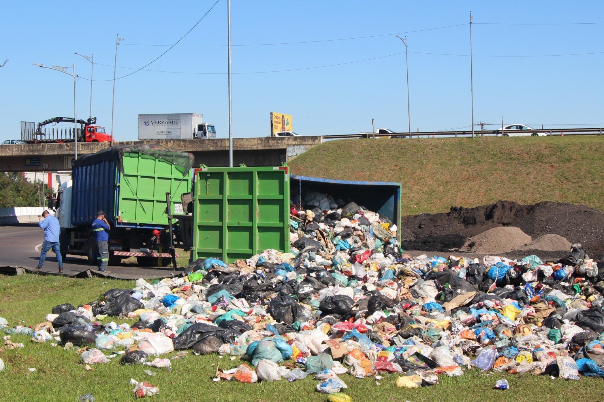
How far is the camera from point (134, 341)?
302 inches

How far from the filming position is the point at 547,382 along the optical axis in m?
6.34

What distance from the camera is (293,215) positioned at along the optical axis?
14503 millimetres

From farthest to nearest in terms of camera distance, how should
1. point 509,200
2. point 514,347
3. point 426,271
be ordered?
1. point 509,200
2. point 426,271
3. point 514,347

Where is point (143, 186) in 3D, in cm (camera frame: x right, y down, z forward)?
(-415, -37, 1721)

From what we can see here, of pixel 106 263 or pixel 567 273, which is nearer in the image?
pixel 567 273

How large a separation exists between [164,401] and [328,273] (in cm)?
604

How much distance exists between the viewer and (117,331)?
804 cm

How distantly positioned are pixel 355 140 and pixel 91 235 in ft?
99.6

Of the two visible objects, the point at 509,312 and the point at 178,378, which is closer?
the point at 178,378

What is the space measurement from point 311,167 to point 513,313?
34.4m

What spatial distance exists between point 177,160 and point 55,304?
7.53 meters

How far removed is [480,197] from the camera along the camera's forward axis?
36718mm

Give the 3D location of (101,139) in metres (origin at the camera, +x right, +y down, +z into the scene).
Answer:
(-15.35, -4.73, 50.13)

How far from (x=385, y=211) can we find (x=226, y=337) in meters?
9.13

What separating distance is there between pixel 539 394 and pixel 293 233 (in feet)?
27.7

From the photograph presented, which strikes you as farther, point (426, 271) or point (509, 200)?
point (509, 200)

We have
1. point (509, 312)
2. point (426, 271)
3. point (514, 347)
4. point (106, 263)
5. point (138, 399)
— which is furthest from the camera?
point (106, 263)

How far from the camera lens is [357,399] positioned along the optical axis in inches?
229

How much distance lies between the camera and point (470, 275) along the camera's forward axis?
35.7 ft

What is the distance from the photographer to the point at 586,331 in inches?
299

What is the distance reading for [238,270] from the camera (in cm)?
1189

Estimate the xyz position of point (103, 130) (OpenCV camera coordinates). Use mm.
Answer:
(-15435, -5499, 50825)
